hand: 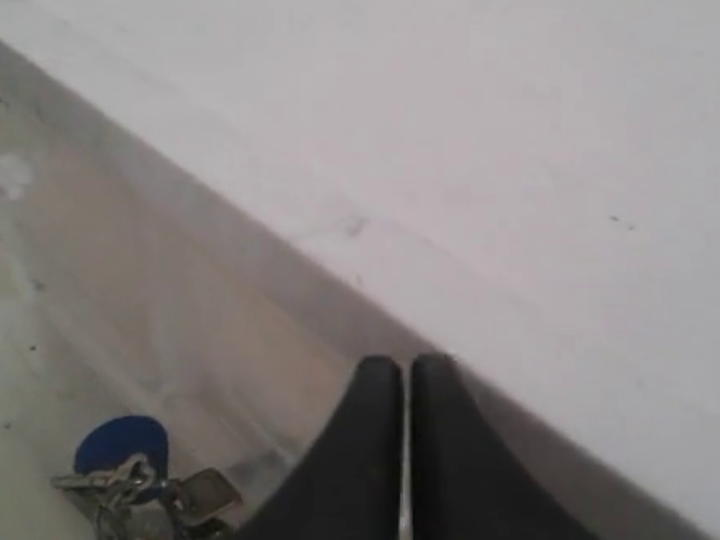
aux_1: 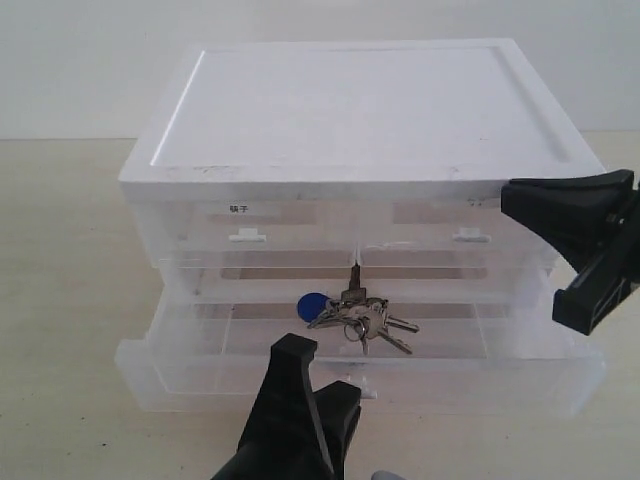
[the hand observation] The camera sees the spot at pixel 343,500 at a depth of 0.080 metres.
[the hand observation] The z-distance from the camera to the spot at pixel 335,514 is 0.078 metres.
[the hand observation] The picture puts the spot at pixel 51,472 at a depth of 0.408 metres.
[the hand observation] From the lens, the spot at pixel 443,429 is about 0.093 metres away.
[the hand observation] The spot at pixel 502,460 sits 0.087 metres from the camera.
